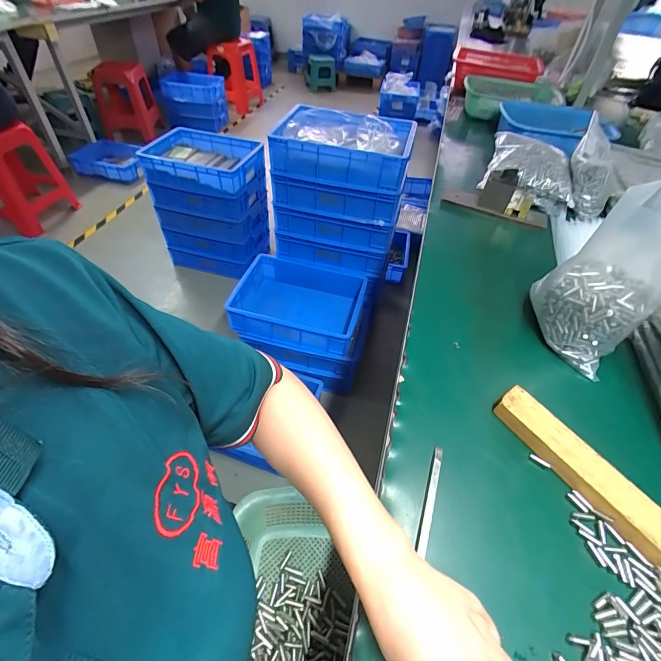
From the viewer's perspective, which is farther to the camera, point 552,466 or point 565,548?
point 552,466

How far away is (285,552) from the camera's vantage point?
0.44 meters

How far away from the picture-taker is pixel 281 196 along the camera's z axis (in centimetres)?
115.2

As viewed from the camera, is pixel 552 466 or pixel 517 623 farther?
pixel 552 466

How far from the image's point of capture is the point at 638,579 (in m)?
0.33

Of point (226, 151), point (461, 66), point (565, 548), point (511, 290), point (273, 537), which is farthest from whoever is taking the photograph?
point (226, 151)

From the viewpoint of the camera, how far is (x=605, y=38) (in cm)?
112.0

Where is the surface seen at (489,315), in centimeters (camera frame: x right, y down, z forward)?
(23.9, -2.3, 54.7)

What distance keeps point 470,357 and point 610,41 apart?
4.156 ft

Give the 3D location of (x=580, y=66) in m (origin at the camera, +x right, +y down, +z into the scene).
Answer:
(0.780, -0.824, 1.135)

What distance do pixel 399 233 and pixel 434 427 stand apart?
1549 mm

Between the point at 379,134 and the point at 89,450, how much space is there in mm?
1129

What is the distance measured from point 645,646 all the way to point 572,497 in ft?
0.38

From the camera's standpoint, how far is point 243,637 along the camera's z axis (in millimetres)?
210

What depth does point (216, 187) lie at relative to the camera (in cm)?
134.7

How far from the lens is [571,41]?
1.18 meters

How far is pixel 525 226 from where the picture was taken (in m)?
0.72

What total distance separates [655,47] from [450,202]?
1.30m

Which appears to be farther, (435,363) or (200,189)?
(200,189)

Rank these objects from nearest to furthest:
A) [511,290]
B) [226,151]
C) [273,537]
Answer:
[273,537] → [511,290] → [226,151]

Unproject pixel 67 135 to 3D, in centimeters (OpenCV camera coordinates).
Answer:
(-160.8, -119.3, 222.0)

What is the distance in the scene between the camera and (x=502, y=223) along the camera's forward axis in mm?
734

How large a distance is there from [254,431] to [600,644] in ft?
1.08
